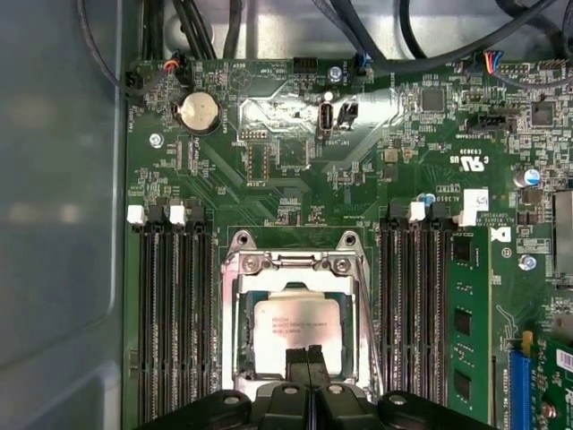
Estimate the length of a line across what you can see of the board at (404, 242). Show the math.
Physical span ≈ 22.2 cm
Endpoints: (127, 242), (554, 243)
Span in the image = √((554 - 127)² + (243 - 242)²) = 427 px
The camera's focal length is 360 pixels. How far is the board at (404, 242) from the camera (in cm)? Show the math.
Distance = focal length · physical span / span in the image = 360 · 22.2 / 427 = 18.7 cm
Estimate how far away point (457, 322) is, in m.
0.169
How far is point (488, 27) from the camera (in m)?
0.201
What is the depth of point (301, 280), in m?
0.178
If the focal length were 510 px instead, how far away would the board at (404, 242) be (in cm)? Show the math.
Distance = focal length · physical span / span in the image = 510 · 22.2 / 427 = 26.5 cm
